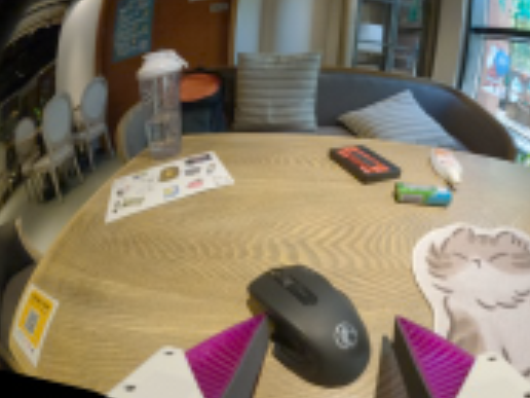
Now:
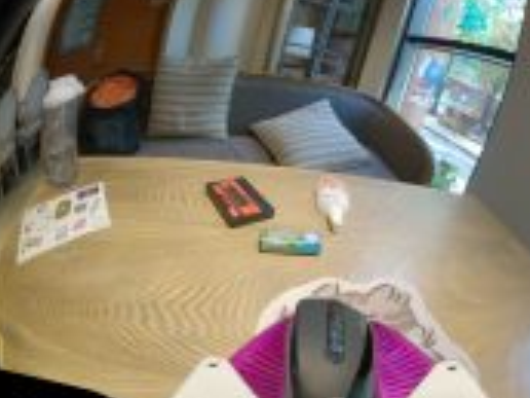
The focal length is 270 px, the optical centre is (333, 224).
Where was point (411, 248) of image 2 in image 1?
[519, 207]
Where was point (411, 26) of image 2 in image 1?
[473, 17]
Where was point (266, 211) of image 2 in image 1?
[393, 171]
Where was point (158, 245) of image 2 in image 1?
[295, 196]
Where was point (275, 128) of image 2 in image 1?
[363, 118]
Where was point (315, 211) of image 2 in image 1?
[434, 174]
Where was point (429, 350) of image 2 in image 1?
out of view
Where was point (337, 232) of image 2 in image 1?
[458, 190]
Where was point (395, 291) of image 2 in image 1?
[515, 238]
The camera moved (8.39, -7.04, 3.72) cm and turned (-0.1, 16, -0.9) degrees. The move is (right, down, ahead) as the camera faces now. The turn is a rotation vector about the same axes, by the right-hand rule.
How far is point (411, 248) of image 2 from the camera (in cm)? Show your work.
Same point in image 1: (519, 207)
Lens distortion: too large to triangulate
Depth by eye ≈ 46.7 cm
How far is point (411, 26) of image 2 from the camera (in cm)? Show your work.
Same point in image 1: (473, 17)
Lens distortion: too large to triangulate
Depth by eye ≈ 160.5 cm
